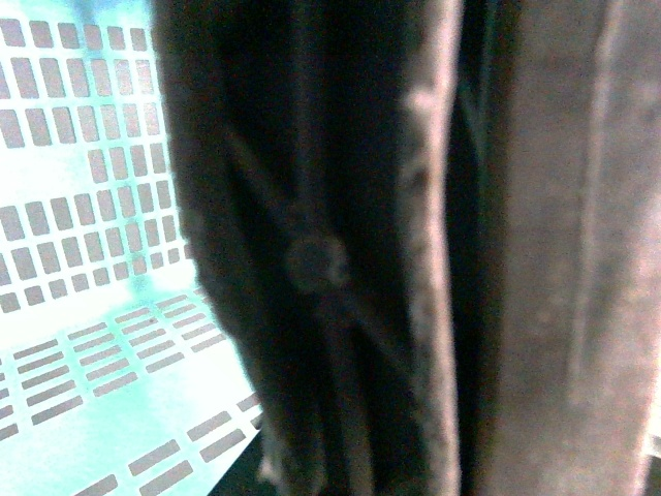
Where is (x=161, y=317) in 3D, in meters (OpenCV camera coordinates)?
(-0.114, 0.043, 0.278)

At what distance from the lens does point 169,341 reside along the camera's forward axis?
0.258m

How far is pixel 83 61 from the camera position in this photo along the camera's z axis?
0.229m

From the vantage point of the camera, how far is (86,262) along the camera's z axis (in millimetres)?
266

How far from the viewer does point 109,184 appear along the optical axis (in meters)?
0.261

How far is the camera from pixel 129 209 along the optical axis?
0.900ft

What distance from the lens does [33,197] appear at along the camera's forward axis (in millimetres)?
235

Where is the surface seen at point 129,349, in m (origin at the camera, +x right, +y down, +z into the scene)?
(-0.122, 0.059, 0.250)

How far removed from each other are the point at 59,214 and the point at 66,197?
1.1cm

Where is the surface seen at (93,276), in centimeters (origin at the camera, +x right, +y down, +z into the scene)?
(-15.6, 1.5, 27.1)

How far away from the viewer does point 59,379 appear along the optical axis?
0.749ft

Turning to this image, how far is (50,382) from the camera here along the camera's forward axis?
0.226m

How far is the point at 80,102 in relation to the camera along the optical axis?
0.772 feet
